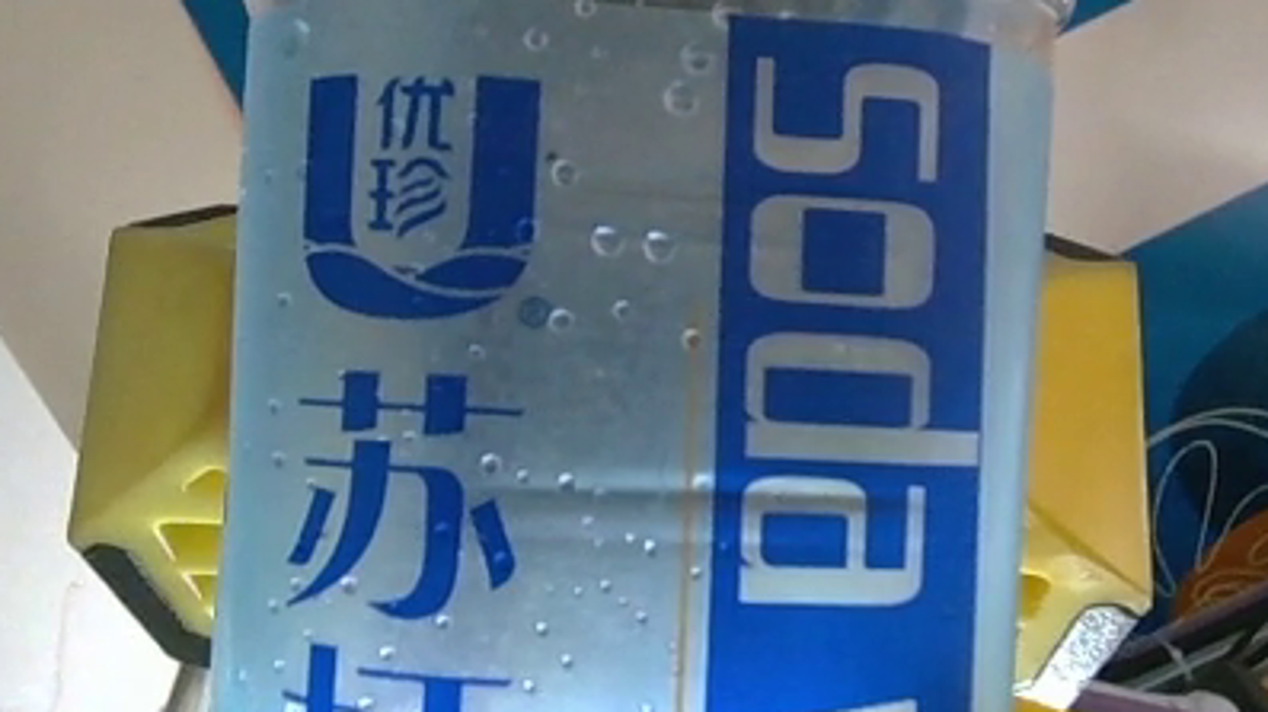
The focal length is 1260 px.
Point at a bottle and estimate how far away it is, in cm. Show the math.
Location: (637, 346)
Edge pixels: (237, 304), (1032, 326)
Apparent size = sqrt((1032 - 237)^2 + (326 - 304)^2) = 795 px
Physical size ≈ 4.5 cm
Distance from the camera = focal length * physical size / apparent size = 1260 * 4.5 / 795 = 7.1 cm
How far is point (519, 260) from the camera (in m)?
0.07
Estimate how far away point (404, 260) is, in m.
0.07
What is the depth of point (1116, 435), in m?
0.12
